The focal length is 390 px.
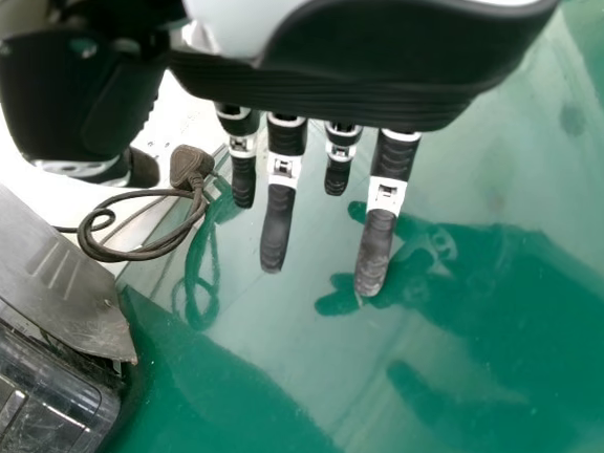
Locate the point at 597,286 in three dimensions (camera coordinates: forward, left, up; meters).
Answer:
(0.116, -0.106, -0.023)

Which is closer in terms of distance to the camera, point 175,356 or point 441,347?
point 441,347

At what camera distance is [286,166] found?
0.145 metres

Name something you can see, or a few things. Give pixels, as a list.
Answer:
- looped cable (191, 169)

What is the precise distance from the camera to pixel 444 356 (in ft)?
0.458

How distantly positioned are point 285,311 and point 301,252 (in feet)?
0.128

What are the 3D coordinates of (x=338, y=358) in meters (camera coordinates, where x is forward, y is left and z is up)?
(0.169, -0.016, -0.059)

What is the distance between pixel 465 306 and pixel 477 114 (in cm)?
11.5

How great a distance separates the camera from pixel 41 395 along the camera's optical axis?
0.545 ft

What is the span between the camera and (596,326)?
109mm

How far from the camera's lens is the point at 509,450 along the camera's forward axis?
0.344 ft

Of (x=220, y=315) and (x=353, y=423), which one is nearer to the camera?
(x=353, y=423)

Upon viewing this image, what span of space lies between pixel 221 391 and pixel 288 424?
0.051 m

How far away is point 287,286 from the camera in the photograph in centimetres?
22.0

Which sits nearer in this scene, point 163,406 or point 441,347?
point 441,347

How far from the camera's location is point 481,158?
18.7 cm

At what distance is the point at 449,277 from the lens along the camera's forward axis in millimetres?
159

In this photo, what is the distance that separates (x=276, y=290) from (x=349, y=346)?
2.69 inches
